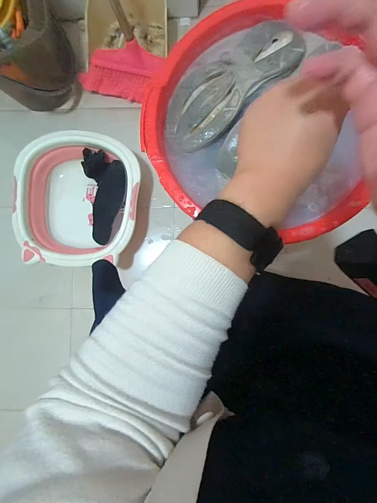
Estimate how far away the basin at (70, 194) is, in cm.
68.3
